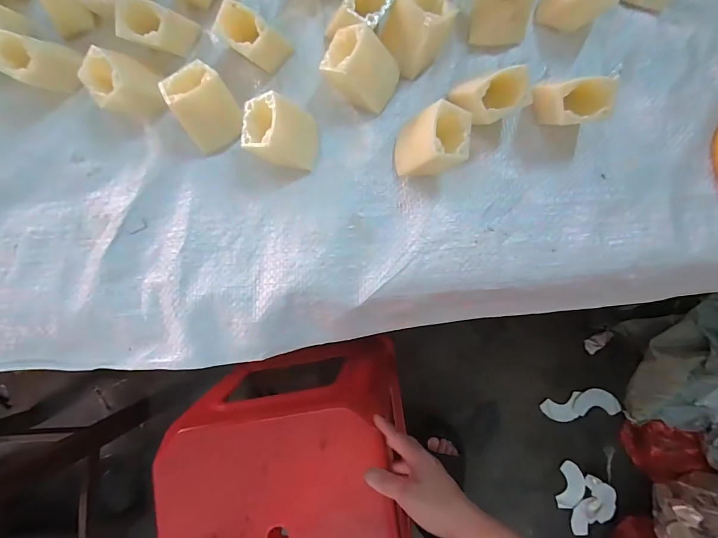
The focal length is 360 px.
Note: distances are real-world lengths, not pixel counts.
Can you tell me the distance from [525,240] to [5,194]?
0.353 m

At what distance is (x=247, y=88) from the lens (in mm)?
262

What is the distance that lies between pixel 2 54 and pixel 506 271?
0.357 metres

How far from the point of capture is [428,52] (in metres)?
0.243

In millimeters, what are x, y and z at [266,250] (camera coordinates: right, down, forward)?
(-62, -13, 242)

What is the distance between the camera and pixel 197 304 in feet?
0.777

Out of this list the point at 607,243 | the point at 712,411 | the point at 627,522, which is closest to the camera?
the point at 607,243

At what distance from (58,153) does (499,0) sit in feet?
1.036

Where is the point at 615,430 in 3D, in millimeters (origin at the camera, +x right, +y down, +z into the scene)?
(624, 394, 883)

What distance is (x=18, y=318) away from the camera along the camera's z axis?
0.239m

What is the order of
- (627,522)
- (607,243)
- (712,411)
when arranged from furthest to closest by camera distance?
(627,522)
(712,411)
(607,243)

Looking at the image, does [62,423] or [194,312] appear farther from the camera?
[62,423]

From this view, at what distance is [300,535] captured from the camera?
45.7cm

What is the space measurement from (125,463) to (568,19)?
1158 millimetres

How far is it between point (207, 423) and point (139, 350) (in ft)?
0.863

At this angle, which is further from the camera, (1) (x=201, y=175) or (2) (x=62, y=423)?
(2) (x=62, y=423)

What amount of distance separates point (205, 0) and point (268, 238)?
176mm

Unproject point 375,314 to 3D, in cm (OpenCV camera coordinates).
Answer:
(1.1, 3.2, 25.2)

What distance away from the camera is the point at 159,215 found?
9.73 inches

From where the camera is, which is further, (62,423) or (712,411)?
(62,423)

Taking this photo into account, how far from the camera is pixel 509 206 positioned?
240 mm

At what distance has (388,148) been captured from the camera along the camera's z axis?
0.245 meters

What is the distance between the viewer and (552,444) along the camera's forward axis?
35.05 inches
